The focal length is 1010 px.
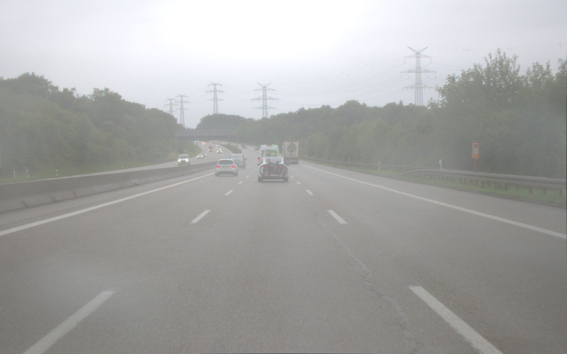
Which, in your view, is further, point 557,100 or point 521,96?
point 521,96

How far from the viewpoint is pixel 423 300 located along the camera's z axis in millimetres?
10985

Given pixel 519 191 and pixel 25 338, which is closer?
pixel 25 338

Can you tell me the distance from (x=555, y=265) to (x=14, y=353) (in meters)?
8.83

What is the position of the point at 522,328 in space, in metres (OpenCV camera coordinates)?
(2.21, 1.41, 9.28)

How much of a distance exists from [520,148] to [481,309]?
165 ft

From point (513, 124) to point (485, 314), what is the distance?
47.1m

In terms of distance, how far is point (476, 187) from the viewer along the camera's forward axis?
152 ft

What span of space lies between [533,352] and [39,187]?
26.3 meters

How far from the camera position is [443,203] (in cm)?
3433

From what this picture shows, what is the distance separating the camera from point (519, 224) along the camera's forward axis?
2338 centimetres

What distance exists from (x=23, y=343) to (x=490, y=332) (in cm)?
407

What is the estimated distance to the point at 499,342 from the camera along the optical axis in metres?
8.51

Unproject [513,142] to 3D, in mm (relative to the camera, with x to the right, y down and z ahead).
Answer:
(13564, -1816, 59219)

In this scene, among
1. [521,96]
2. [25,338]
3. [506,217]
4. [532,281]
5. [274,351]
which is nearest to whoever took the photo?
[274,351]

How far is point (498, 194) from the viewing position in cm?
4085

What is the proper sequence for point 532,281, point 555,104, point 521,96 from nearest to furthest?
point 532,281, point 555,104, point 521,96

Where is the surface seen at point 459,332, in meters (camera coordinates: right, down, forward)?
(1.57, 1.39, 8.93)

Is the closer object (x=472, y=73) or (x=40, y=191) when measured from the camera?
(x=40, y=191)

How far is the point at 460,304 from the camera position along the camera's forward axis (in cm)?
1064

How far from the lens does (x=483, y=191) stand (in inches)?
1727

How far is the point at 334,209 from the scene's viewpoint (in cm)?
2983

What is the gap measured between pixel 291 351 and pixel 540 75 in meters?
59.5
